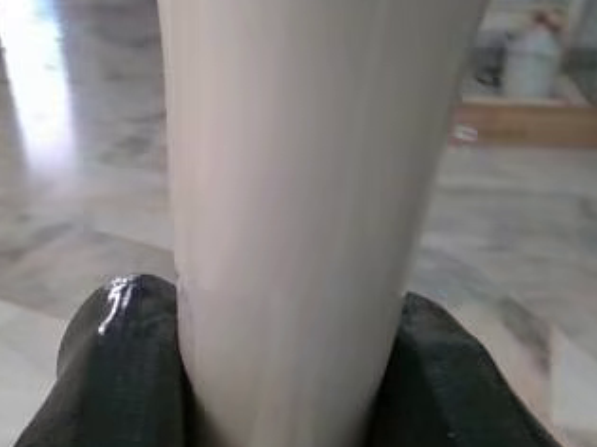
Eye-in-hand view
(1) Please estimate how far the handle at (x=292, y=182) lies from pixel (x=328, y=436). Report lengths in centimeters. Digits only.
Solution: 3.0
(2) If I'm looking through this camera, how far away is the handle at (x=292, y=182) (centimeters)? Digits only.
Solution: 6.1
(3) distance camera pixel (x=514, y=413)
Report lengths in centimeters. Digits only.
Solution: 7.1
